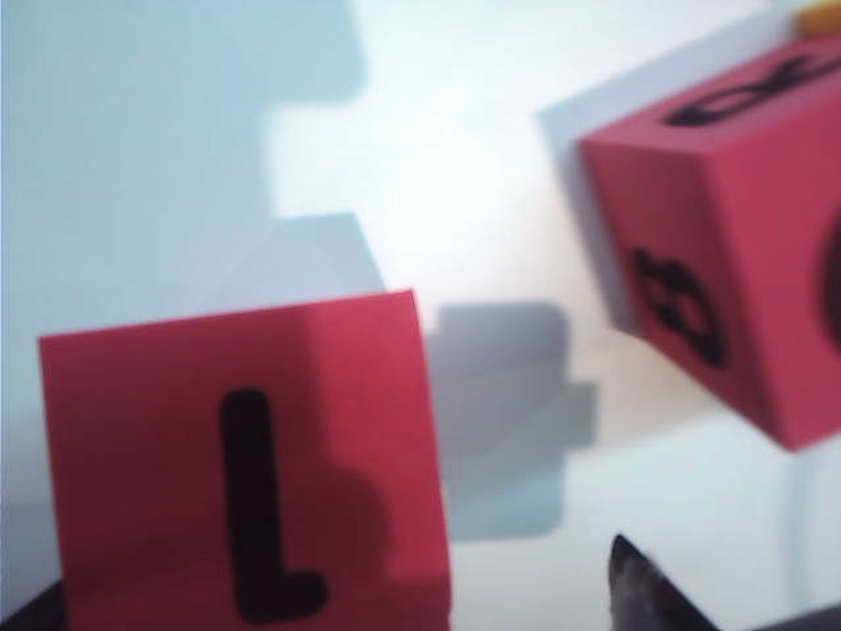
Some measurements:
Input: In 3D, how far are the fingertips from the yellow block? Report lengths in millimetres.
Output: 131mm
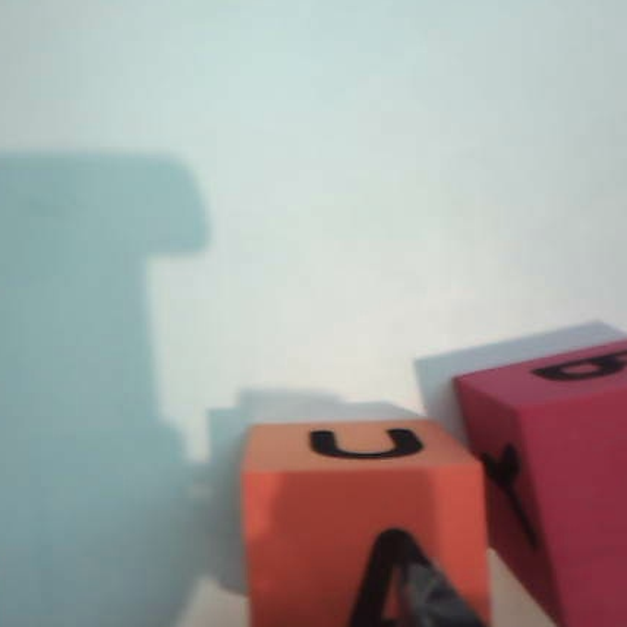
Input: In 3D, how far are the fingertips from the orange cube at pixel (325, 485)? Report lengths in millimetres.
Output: 52mm
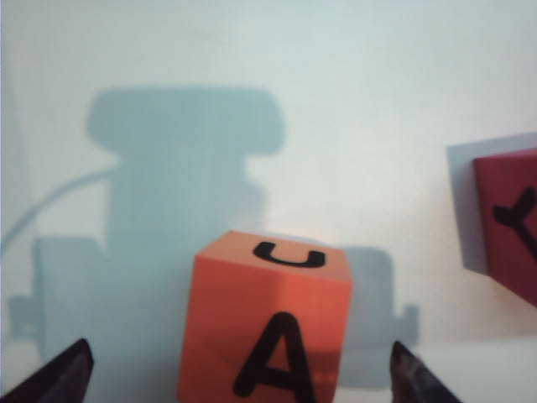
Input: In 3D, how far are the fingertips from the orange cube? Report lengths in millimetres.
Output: 28mm
